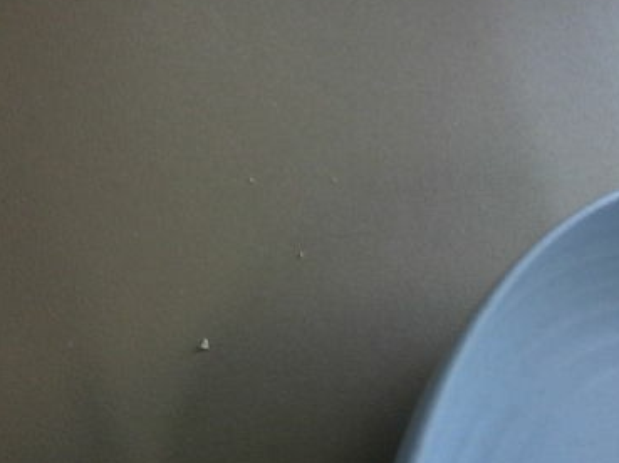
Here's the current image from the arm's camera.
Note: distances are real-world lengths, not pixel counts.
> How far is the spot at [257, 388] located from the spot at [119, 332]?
~3.6 centimetres
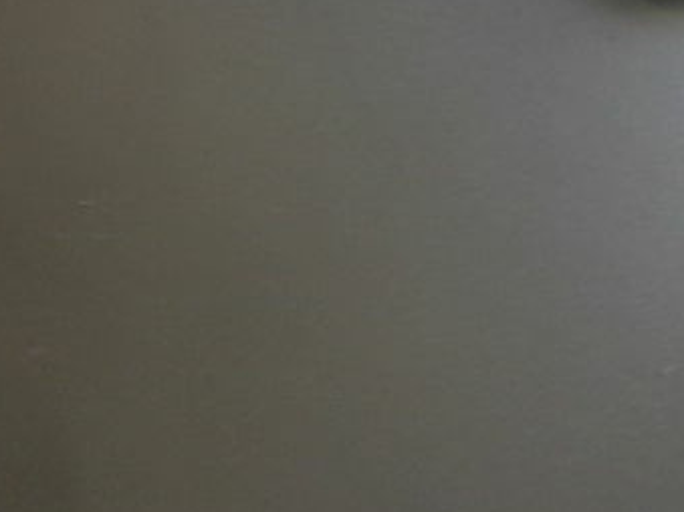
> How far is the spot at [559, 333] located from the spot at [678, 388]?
~4.1 centimetres
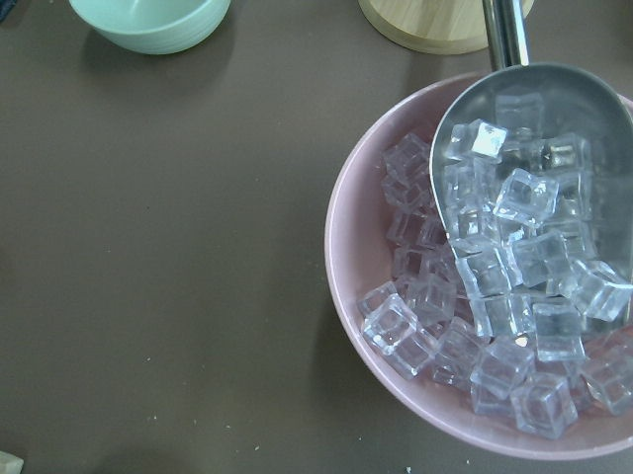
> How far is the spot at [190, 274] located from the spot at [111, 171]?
~11.3 centimetres
